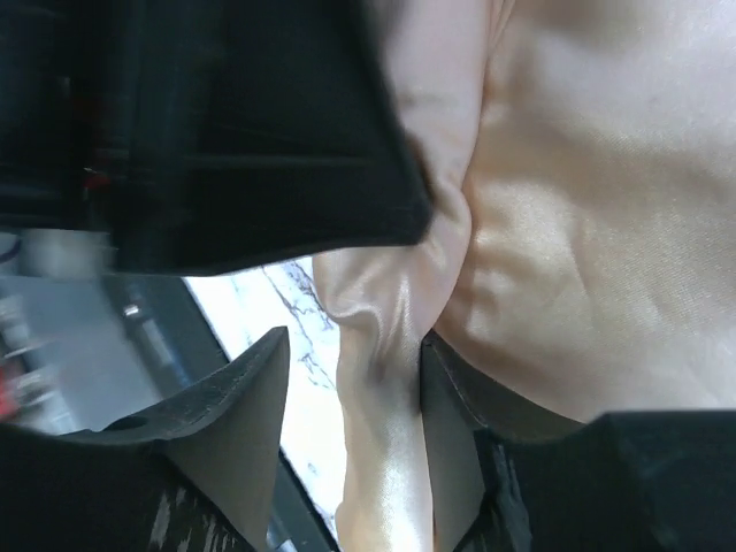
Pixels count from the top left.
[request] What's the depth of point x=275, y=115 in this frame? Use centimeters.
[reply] I'd estimate 8.8 cm.
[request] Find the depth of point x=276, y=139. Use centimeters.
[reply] Somewhere near 9.1 cm.
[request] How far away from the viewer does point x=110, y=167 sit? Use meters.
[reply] Point x=110, y=167 sits about 0.071 m away.
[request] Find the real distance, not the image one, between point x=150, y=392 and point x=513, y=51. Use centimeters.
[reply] About 36.6 cm apart.
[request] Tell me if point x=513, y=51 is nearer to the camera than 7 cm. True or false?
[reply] False.
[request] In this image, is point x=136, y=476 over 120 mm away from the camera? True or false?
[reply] False.
